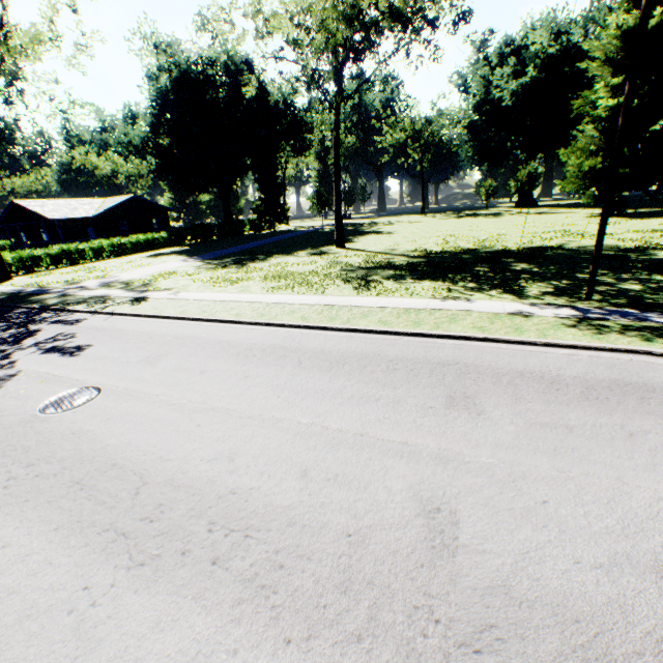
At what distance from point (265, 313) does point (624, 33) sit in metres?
41.7

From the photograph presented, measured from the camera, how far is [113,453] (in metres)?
5.54

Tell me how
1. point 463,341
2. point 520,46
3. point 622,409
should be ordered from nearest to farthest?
point 622,409 < point 463,341 < point 520,46

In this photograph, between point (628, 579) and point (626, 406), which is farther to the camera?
point (626, 406)

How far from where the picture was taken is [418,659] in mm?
2758

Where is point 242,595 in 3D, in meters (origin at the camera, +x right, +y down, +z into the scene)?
(-0.89, 2.65, 3.33)

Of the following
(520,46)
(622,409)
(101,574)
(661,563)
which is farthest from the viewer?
(520,46)

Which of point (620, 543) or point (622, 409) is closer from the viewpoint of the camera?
point (620, 543)

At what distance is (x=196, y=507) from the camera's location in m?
4.38

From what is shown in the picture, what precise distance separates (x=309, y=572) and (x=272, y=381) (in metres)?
4.27

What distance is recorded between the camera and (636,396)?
19.0 feet

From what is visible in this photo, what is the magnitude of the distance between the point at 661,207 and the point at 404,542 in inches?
2082

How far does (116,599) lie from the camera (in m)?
3.40

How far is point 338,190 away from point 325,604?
27.0 m

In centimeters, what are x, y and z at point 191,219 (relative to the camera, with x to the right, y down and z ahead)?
(-3266, -2615, 7712)

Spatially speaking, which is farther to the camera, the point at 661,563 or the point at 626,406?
the point at 626,406

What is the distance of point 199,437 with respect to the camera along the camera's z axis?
573cm

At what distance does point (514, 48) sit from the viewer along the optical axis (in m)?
49.1

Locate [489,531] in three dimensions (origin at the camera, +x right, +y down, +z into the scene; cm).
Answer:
(178, 225, 372)

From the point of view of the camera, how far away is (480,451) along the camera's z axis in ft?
16.0

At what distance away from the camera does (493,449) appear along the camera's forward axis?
4.90 metres

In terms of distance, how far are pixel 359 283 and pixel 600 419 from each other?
11.1 meters

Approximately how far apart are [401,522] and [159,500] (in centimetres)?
324
